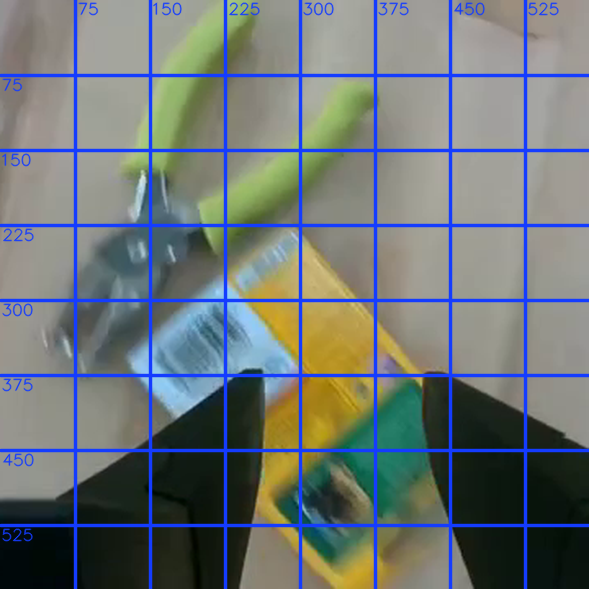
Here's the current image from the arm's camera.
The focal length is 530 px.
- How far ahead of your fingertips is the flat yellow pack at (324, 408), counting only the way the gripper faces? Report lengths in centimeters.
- approximately 5.4 cm
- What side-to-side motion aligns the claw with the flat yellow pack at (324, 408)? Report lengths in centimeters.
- left 0.1 cm
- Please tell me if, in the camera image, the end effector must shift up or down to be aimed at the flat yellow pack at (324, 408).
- down
